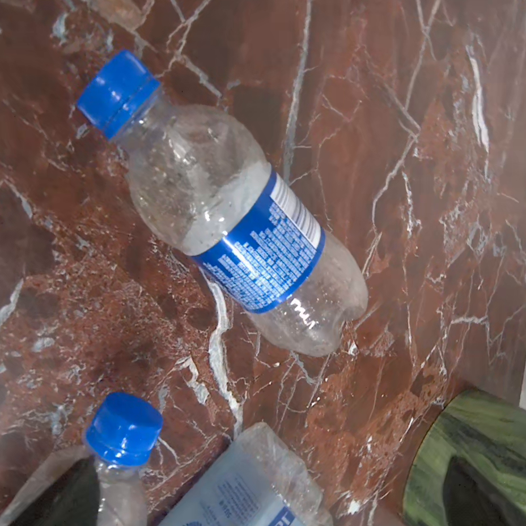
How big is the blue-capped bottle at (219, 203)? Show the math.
Physical span ≈ 15.4 cm
Opposite edges: (103, 67), (339, 343)
Span in pixels = √((339 - 103)² + (343 - 67)²) = 363 px
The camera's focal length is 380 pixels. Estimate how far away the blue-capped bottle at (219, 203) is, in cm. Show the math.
Depth = focal length · physical span / span in pixels = 380 · 15.4 / 363 = 16.1 cm
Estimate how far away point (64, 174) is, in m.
0.17
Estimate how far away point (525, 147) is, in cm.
40.9
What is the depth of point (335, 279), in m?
0.18
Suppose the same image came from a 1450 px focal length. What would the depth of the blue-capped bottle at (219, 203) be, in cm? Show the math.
Depth = focal length · physical span / span in pixels = 1450 · 15.4 / 363 = 61.5 cm
